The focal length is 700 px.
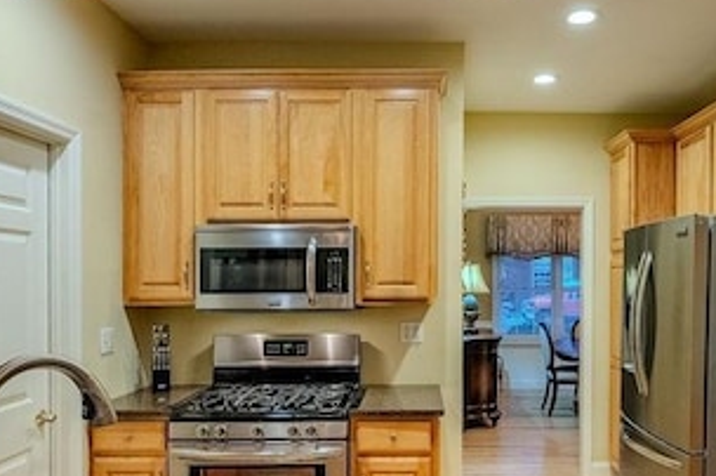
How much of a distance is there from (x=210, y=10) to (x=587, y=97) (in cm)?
249

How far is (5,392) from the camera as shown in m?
2.61

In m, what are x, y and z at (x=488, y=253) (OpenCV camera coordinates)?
(1.77, 0.23, 9.24)

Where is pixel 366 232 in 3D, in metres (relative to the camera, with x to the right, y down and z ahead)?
(0.05, -0.02, 3.36)

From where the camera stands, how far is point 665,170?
4452mm

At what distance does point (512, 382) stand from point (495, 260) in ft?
5.70

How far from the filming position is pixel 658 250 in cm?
319

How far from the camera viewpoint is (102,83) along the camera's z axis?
3.31 meters

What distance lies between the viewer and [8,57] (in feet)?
8.53

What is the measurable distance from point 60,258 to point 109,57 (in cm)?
101

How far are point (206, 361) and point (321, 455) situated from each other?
1.06 m

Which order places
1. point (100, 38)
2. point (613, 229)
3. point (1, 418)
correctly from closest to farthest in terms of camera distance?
1. point (1, 418)
2. point (100, 38)
3. point (613, 229)

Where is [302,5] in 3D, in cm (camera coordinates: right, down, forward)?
(-23, -103, 332)

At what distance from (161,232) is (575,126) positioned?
9.90 ft

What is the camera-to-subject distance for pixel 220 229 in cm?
336

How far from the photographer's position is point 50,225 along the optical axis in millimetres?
2923

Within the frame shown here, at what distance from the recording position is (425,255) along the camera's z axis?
3329mm

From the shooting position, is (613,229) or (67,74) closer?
(67,74)

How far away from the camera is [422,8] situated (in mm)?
3282

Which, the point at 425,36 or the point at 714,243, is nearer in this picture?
the point at 714,243

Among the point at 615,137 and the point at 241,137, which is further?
the point at 615,137

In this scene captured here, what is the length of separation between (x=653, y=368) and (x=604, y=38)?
1687 mm

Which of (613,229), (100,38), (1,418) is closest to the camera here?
(1,418)
